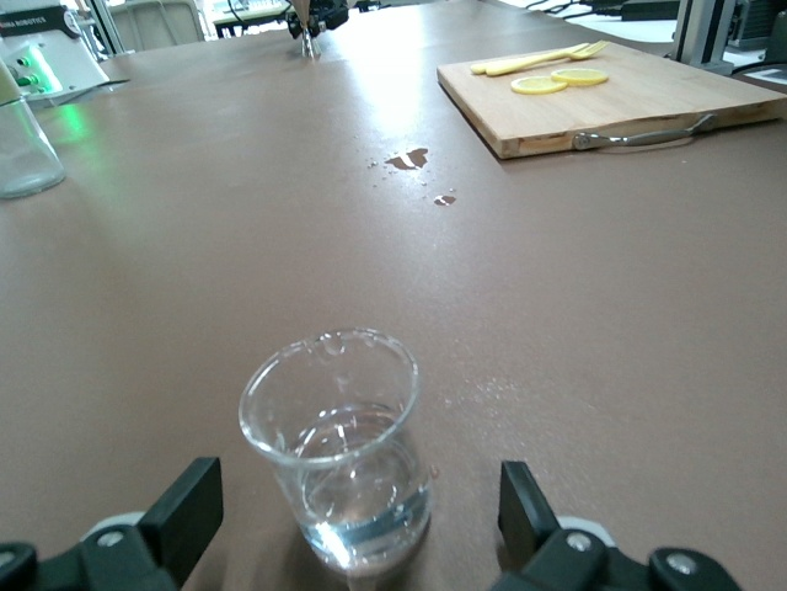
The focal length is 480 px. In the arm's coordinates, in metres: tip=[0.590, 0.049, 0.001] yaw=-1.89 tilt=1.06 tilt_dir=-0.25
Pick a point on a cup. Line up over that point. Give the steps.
Cup: pixel (326, 406)
Spot straight below the gripper: (365, 471)
Error right in the image: about -0.012 m
Error up in the image: about 0.017 m
Image right, in the arm's axes = (cos(yaw), sin(yaw)) = (cos(-1.89), sin(-1.89)) = (-0.314, -0.949)
Image up, in the arm's axes = (-sin(yaw), cos(yaw)) = (0.949, -0.314)
Move = error right * image right + error up * image up = -0.012 * (-0.314, -0.949) + 0.017 * (0.949, -0.314) = (0.020, 0.006) m
Target = tip + move = (0.590, 0.049) + (0.020, 0.006) = (0.610, 0.055) m
Length of the move = sqrt(0.020^2 + 0.006^2) = 0.021 m
Lined up before moving (within 0.02 m)? 0.021 >= 0.02, so no
